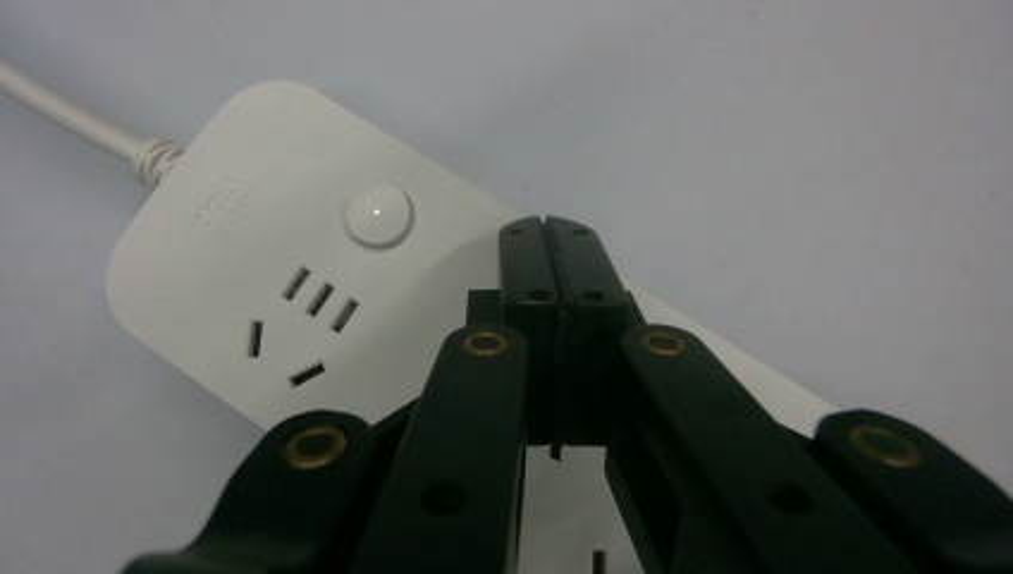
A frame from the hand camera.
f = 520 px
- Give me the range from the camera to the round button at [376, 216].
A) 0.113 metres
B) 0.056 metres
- A
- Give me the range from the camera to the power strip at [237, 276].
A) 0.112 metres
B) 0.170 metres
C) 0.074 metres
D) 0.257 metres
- A
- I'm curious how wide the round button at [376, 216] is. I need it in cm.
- 1.5 centimetres
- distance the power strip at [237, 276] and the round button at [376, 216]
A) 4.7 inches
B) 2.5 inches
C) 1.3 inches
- C
